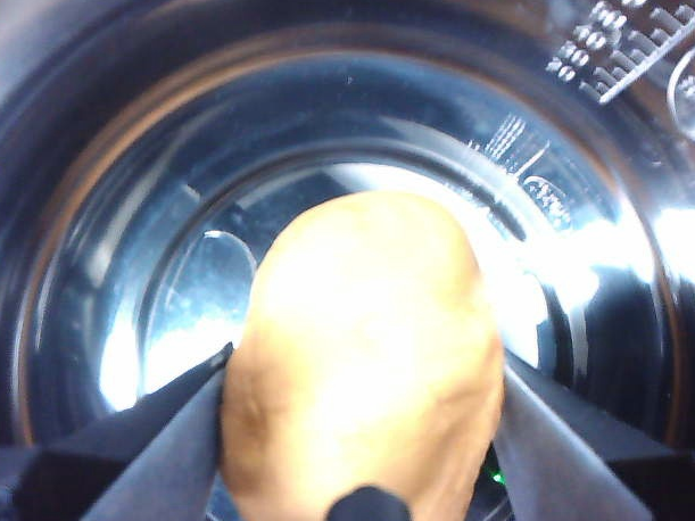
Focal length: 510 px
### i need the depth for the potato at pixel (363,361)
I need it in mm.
93 millimeters

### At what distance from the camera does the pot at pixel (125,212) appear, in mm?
159 millimeters

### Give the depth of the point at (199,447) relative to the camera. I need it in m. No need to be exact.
0.11 meters

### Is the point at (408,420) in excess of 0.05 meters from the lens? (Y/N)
Y

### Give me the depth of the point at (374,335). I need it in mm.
95 millimeters

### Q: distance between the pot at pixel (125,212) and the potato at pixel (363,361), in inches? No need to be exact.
4 inches

